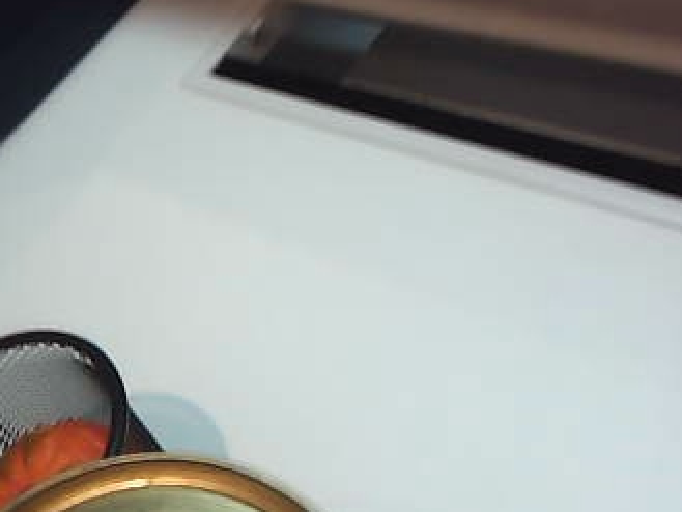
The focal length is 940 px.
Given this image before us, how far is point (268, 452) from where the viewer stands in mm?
392

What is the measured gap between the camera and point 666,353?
380 millimetres

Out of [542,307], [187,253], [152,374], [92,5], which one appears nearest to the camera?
[542,307]

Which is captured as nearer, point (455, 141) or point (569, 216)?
point (569, 216)

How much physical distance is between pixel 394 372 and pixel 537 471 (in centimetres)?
7.3

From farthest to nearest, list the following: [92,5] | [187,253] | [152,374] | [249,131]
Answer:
1. [92,5]
2. [249,131]
3. [187,253]
4. [152,374]

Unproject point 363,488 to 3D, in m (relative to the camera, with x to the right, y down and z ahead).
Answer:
(0.009, 0.092, 0.372)

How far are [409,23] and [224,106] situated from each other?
11.2cm

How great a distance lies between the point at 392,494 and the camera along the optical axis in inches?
14.50

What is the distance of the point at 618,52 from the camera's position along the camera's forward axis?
0.49m

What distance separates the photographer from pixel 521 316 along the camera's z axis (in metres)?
0.41

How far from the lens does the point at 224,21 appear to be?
593mm

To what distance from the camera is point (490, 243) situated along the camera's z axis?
0.43 m

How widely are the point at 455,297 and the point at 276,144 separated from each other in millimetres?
147

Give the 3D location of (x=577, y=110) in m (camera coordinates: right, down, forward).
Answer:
(0.111, -0.068, 0.472)

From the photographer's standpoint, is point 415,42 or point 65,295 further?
point 415,42

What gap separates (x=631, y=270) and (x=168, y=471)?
0.34m

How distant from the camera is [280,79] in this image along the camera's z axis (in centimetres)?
54.5

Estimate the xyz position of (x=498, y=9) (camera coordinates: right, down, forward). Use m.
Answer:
(0.082, -0.131, 0.528)

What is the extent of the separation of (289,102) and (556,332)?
21.2 cm

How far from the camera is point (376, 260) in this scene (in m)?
0.44

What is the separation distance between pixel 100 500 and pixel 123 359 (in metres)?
0.35

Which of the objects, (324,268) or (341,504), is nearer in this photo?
(341,504)
